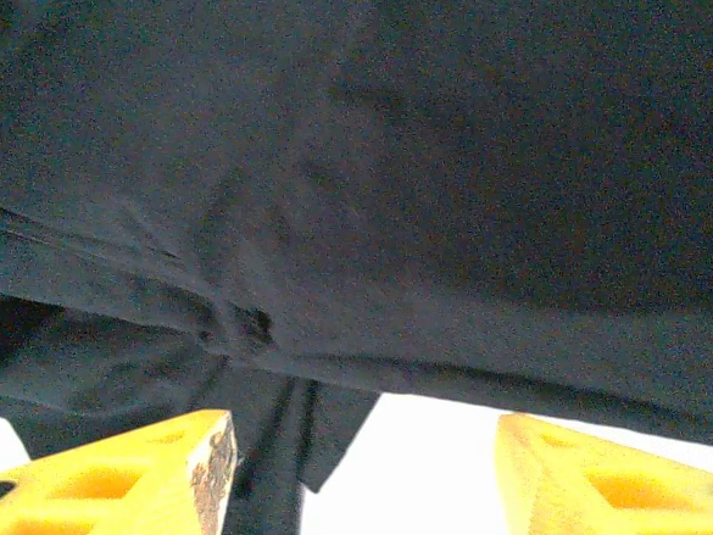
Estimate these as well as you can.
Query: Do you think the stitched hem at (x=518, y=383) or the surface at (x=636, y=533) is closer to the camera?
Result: The surface at (x=636, y=533)
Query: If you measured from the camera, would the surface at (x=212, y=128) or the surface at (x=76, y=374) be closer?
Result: The surface at (x=212, y=128)
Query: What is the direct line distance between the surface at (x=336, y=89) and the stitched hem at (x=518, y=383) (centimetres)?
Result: 10.6 centimeters
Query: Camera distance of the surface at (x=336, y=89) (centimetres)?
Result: 14.9 centimeters
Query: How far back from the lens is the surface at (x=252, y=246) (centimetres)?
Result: 15.3 centimeters
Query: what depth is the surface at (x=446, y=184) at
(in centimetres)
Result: 13.8 centimeters
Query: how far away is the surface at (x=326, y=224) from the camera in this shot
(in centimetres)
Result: 14.6 centimeters
